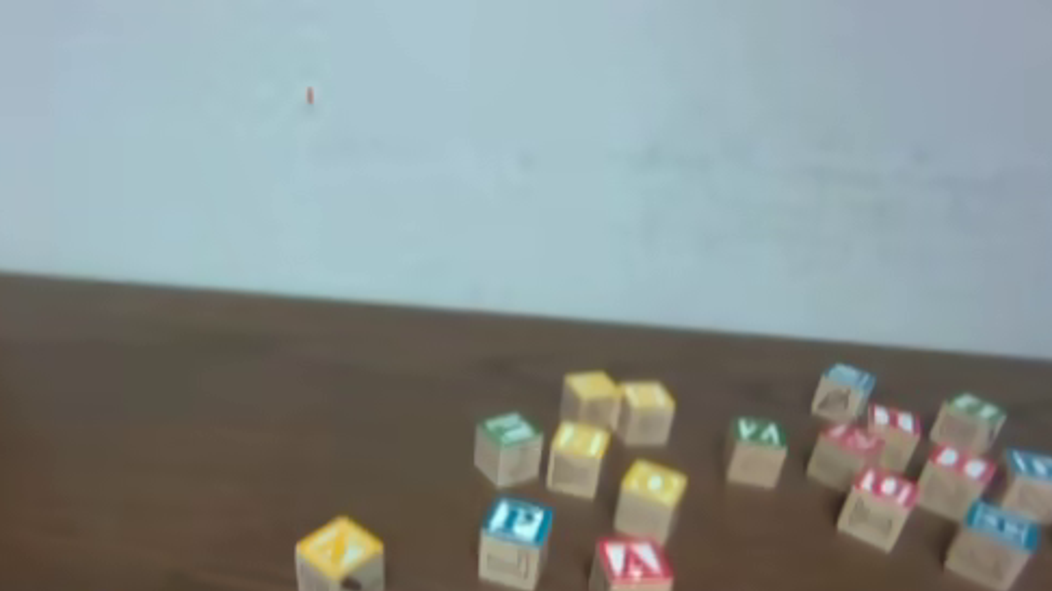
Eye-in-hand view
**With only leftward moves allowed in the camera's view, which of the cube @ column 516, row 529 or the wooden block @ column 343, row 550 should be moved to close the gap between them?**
The cube.

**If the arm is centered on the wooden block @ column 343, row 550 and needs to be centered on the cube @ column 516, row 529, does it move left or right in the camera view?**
Right.

